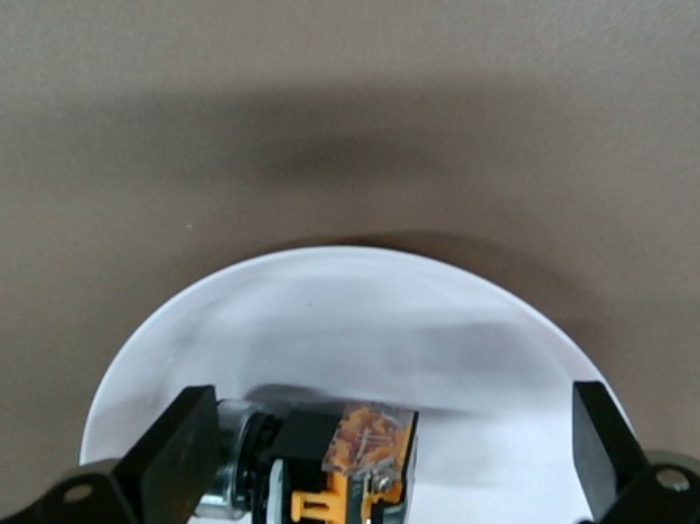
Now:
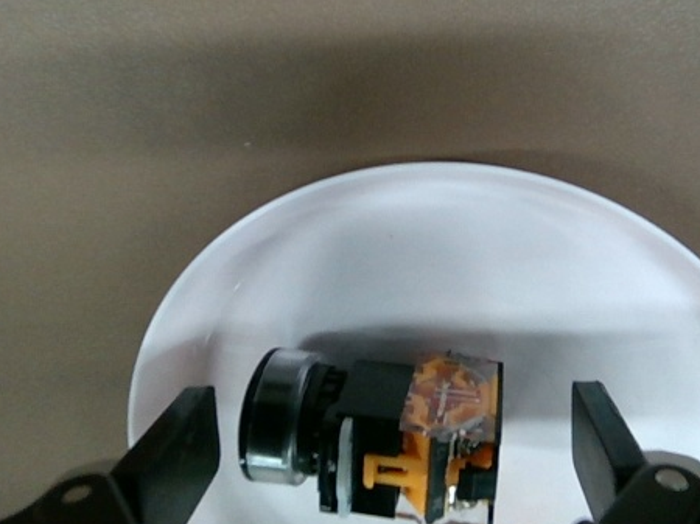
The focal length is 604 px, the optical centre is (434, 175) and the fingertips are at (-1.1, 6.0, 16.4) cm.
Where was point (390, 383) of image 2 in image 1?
[320, 430]
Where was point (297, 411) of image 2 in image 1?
[237, 454]
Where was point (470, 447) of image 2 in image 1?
[382, 484]
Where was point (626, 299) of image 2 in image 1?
[517, 366]
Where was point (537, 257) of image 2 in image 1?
[442, 326]
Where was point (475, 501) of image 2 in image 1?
out of view
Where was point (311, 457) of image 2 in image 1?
[247, 495]
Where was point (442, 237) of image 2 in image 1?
[364, 305]
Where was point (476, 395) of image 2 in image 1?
[391, 440]
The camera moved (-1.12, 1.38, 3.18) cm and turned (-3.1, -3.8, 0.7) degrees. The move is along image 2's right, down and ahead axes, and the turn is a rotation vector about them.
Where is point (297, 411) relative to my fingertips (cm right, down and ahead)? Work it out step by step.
Match in image 1: (237, 454)
Lens distortion: small, but the parallax is too slight for a reliable depth
Depth ≈ 15.2 cm
Right of the camera = (x - centre x) · depth / focal length = (297 - 434) · 15.2 / 604 = -3.4 cm
Down from the camera = (y - centre y) · depth / focal length = (411 - 175) · 15.2 / 604 = 5.9 cm
Offset = (right, down, depth) - fingertips = (-3.4, 5.9, 15.2) - (-1.1, 6.0, 16.4) = (-2.3, -0.1, -1.2) cm
Is that point where the fingertips would close? maybe
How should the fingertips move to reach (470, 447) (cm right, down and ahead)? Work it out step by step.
Match in image 1: (382, 484)
Lens distortion: small
With the camera's turn undone = (382, 484) rotated by (3.1, 3.8, -0.7) degrees = (426, 443)
Disparity in x = 426 - 470 = -44 px
Pixels from centre = 426 - 434 = -8 px
Depth = (focal length · move right - pixels from centre · move ahead) / disparity = (604 · (-1.12) - (-8) · 3.18) / (-44) = (-676.48 - (-25.44)) / (-44) = -651.04 / (-44) = 14.8 cm
Right of the camera = (x - centre x) · depth / focal length = (470 - 434) · 14.8 / 604 = 0.9 cm
Down from the camera = (y - centre y) · depth / focal length = (447 - 175) · 14.8 / 604 = 6.7 cm
Offset = (right, down, depth) - fingertips = (0.9, 6.7, 14.8) - (-1.1, 6.0, 16.4) = (2.0, 0.7, -1.6) cm
Is that point where the fingertips would close? yes
